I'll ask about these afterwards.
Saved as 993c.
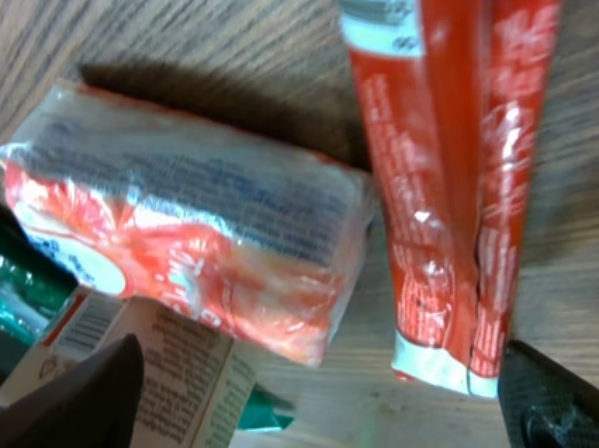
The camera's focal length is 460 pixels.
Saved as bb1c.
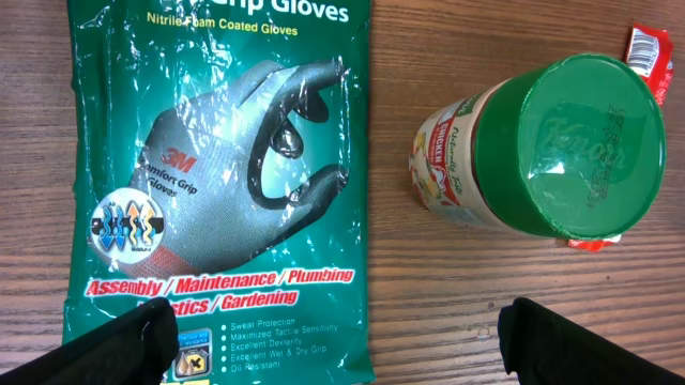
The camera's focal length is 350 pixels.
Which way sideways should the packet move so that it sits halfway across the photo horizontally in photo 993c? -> right
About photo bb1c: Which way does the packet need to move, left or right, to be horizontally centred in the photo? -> right
